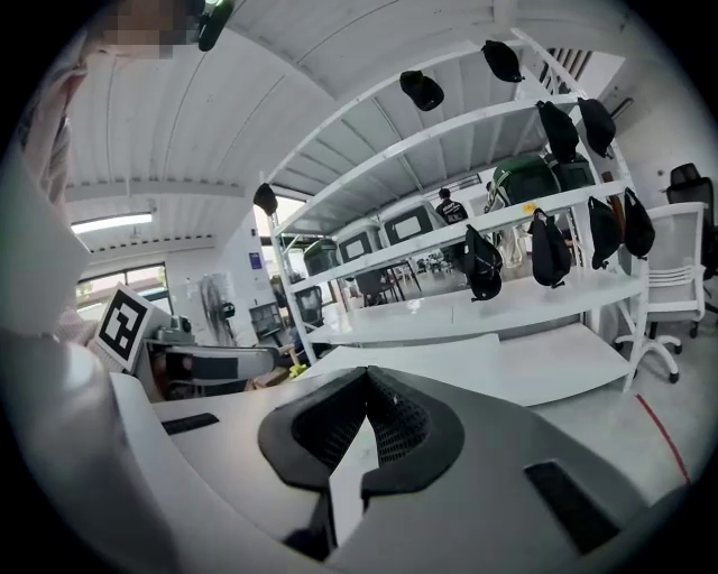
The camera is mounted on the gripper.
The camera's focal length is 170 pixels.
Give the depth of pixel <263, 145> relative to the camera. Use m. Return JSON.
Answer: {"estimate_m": 1.53}
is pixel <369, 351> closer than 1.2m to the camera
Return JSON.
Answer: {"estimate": true}
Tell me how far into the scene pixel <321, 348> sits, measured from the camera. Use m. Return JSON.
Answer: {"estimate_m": 1.39}
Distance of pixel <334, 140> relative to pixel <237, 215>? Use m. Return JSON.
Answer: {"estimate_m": 2.72}
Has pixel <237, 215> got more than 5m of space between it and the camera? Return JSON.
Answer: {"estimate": false}
